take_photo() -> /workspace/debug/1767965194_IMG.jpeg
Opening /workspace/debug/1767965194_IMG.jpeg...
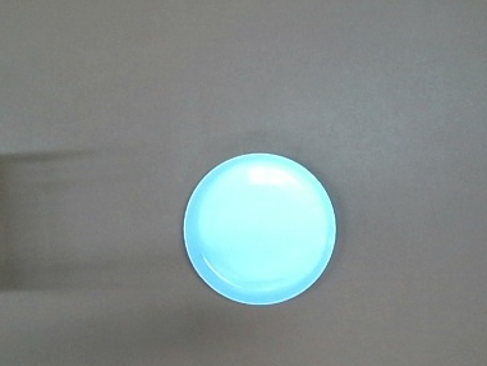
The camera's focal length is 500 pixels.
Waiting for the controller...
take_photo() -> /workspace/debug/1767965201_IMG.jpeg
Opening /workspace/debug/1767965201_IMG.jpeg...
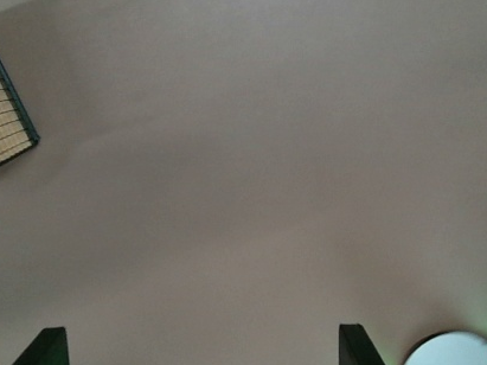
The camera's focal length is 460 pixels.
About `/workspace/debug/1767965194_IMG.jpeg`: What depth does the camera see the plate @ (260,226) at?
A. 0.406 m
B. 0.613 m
B.
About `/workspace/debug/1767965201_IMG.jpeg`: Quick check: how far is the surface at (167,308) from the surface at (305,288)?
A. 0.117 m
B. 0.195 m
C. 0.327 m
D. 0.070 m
B.
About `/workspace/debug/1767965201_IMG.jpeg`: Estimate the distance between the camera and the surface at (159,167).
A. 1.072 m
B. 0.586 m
B.
